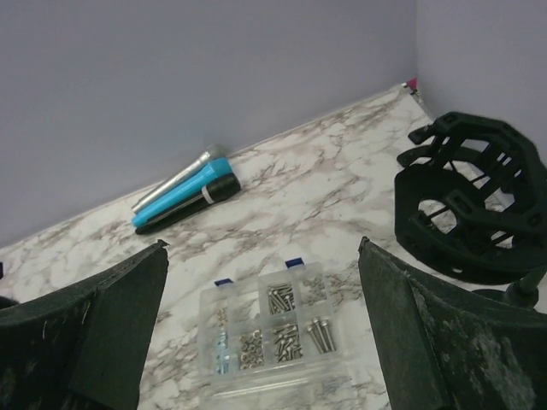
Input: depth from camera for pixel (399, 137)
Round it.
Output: 25 inches
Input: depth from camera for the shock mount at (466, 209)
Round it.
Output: 7 inches
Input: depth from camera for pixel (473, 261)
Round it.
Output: 7 inches
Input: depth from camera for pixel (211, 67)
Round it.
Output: 24 inches
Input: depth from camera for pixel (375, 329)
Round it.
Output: 5 inches
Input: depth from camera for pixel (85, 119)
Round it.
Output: 25 inches
